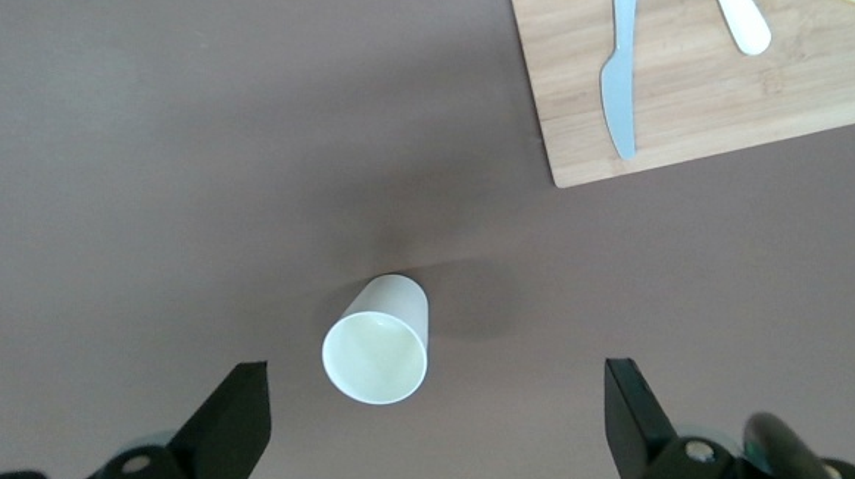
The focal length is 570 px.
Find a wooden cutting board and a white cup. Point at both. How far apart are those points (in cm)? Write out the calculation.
Wooden cutting board: pixel (845, 63), depth ~ 40.6 cm
White cup: pixel (374, 351), depth ~ 44.0 cm
Gap in the image plane ~ 40.7 cm
Depth gap = 44.0 - 40.6 = 3.4 cm
Distance = sqrt(gap in the image plane**2 + depth gap**2) = sqrt(40.7**2 + 3.4**2) = 40.8 cm
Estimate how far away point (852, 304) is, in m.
0.46
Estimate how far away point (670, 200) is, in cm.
45.0
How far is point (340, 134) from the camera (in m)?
0.45
